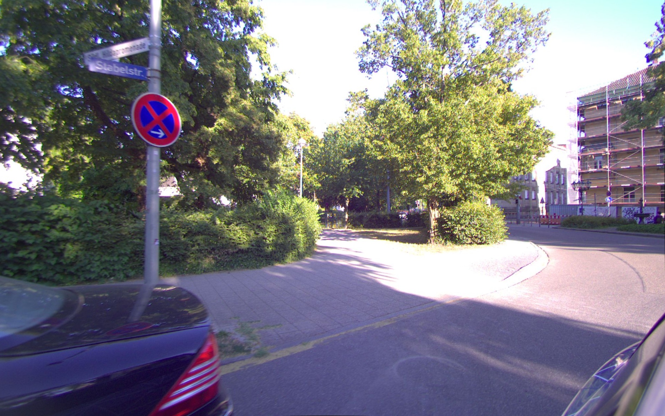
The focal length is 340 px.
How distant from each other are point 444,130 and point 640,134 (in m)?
43.1

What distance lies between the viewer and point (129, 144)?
10.0m

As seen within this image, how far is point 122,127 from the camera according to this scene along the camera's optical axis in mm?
13110

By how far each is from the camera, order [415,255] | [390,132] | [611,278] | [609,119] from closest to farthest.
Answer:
[611,278]
[415,255]
[390,132]
[609,119]

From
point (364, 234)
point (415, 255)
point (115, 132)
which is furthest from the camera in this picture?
point (364, 234)

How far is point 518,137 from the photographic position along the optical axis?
12511 millimetres

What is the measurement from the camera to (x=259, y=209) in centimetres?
1037

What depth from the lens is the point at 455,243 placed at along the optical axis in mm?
13772

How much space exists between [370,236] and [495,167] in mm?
8121

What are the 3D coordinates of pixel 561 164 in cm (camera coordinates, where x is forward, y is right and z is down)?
(7812, 5308, -872)

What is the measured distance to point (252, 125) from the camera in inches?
395

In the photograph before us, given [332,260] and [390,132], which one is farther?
[390,132]

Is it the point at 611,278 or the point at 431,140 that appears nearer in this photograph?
the point at 611,278

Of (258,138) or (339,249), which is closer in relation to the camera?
(258,138)

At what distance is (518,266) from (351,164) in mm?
18481

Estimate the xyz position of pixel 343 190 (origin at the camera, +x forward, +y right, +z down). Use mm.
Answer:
(25676, 1161, -966)

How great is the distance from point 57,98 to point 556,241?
64.4ft

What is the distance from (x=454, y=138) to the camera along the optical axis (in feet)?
45.2

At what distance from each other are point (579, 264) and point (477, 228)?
4.09 m

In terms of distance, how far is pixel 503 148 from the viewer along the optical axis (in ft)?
41.2

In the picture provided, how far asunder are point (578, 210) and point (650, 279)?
117 ft

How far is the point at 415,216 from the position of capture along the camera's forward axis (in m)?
32.3

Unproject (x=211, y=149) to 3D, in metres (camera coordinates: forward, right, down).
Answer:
(9.35, -3.18, -1.42)
